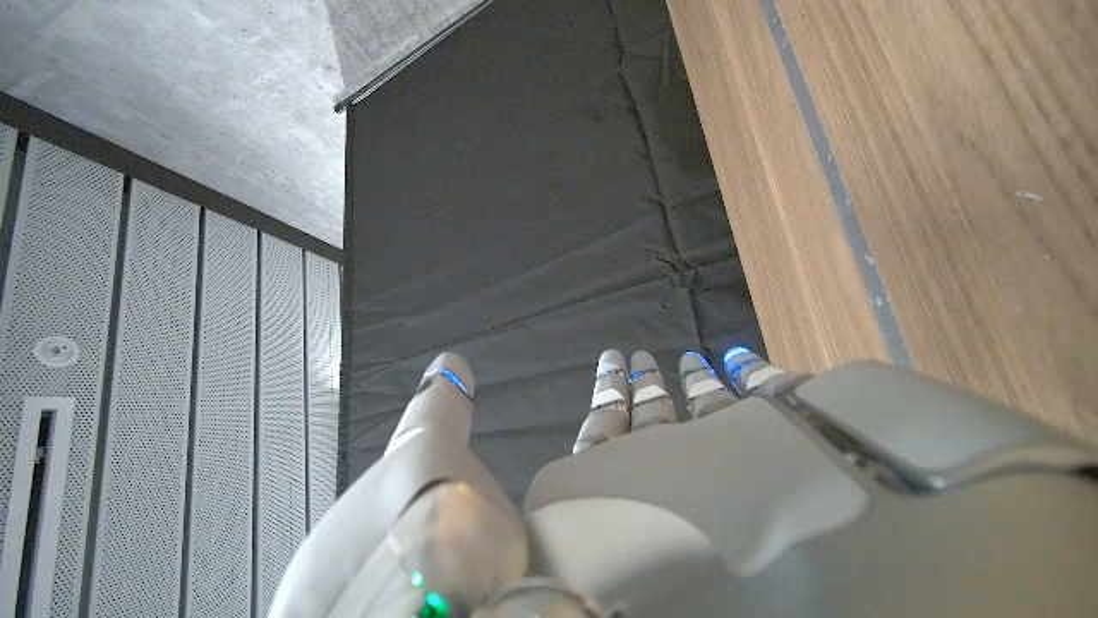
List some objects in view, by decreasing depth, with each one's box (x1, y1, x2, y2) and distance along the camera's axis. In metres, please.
- black fabric curtain: [341, 0, 762, 503]; 0.762 m
- wooden panel: [669, 0, 889, 371]; 0.307 m

